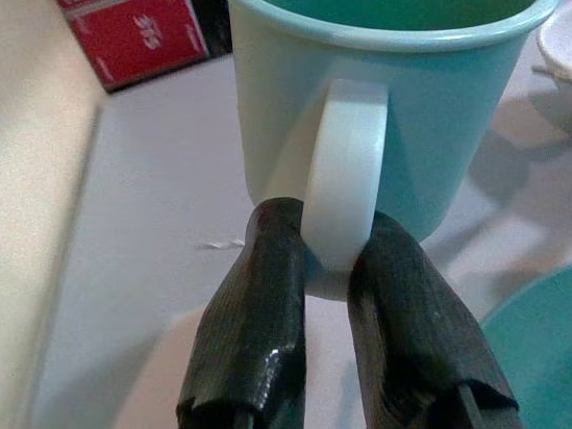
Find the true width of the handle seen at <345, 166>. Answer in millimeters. Edge to edge, the handle seen at <345, 166> spans 13 millimeters.
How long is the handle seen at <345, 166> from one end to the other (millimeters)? A ruler laid along the handle seen at <345, 166> would read about 38 millimeters.
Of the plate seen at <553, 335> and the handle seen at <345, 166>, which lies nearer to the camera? The nearer to the camera, of the plate seen at <553, 335> and the handle seen at <345, 166>, is the handle.
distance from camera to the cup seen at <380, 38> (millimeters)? In this image, the depth of the cup seen at <380, 38> is roughly 79 millimeters.
